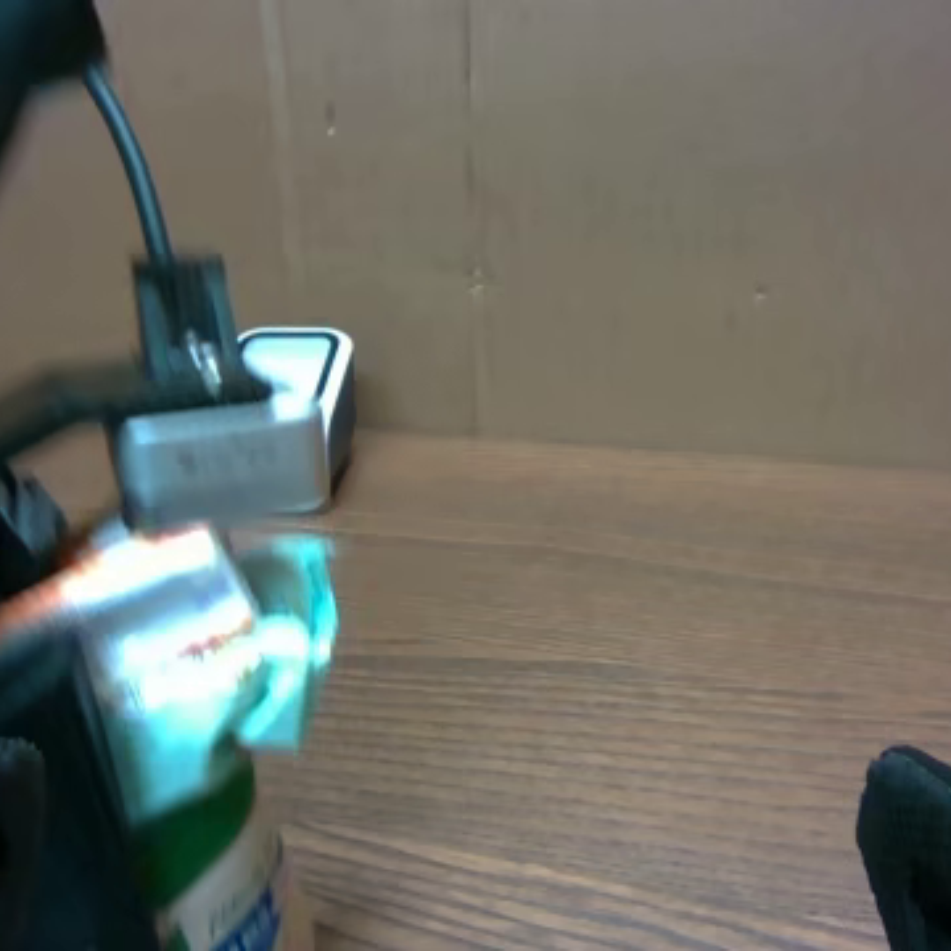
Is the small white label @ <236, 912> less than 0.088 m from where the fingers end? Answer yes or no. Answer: no
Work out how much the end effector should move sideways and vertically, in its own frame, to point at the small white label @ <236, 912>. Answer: 0.052 m to the left; 0.107 m down
